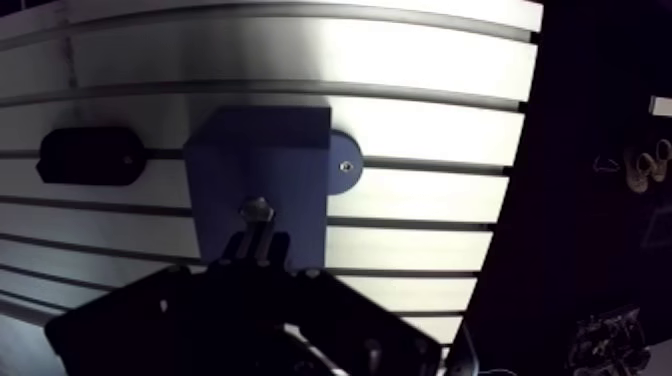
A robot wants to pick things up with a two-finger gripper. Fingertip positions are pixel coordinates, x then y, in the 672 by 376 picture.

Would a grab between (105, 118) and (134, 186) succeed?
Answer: Yes

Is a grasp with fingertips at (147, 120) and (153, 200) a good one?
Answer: No

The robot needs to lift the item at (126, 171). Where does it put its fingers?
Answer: [[84, 120], [100, 187]]

